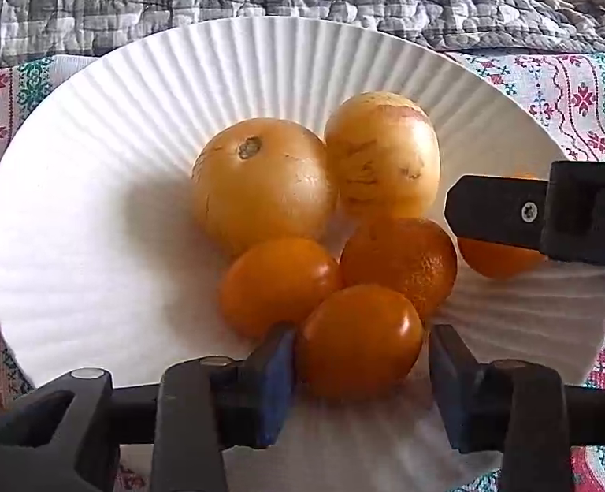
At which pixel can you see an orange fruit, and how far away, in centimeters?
(360,341), 15.1 centimeters

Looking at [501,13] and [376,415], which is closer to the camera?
[376,415]

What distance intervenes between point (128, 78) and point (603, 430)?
209mm

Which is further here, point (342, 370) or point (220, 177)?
point (220, 177)

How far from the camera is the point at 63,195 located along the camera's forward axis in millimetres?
191

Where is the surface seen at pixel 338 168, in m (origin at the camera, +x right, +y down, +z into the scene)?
(0.012, -0.026, 0.195)

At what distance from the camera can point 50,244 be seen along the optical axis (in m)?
0.177

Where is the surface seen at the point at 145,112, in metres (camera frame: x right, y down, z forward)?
(-0.063, -0.052, 0.224)

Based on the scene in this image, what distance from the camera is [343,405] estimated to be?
158mm

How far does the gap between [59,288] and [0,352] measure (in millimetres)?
33

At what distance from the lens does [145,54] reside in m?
0.232

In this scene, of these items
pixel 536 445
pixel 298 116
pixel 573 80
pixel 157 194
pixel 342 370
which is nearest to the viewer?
pixel 536 445

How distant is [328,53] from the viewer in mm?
254

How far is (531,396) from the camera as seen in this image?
0.303ft

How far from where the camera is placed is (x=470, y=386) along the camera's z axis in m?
0.108

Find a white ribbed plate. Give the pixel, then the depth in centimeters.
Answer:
(83,231), 18.9 centimeters

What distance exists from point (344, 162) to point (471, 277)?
0.059 metres

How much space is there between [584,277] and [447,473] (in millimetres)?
88

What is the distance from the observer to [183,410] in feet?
0.304
